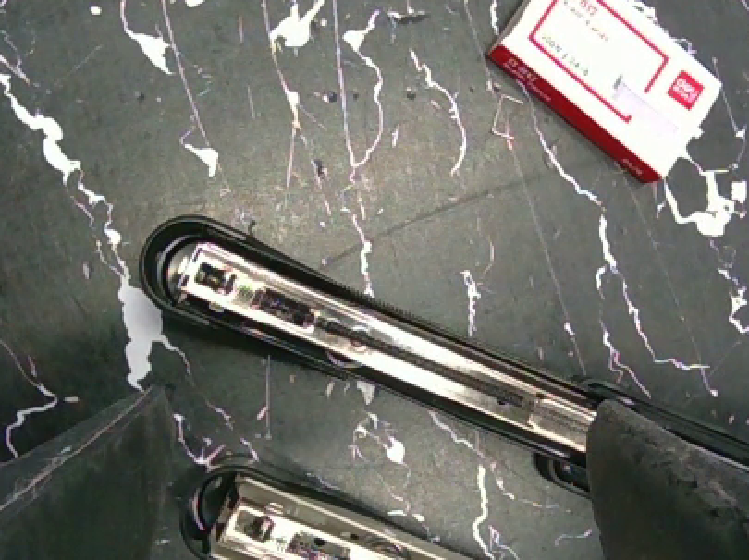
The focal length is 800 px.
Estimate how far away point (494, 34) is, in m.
0.253
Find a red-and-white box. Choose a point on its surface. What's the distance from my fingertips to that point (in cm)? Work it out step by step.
Where the fingertips would meet: pixel (372, 411), depth ≈ 14.9 cm
Red-and-white box: pixel (581, 48), depth ≈ 24.8 cm
Ahead = object depth - fingertip depth = 24.8 - 14.9 = 9.9 cm
Right of the fingertips ≈ 6.3 cm
Down from the fingertips ≈ -10.1 cm
Straight-line distance = sqrt(ahead^2 + right^2 + down^2) = sqrt(9.9^2 + 6.3^2 + (-10.1)^2) = 15.5 cm
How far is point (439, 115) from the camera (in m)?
0.249
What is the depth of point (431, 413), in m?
0.250
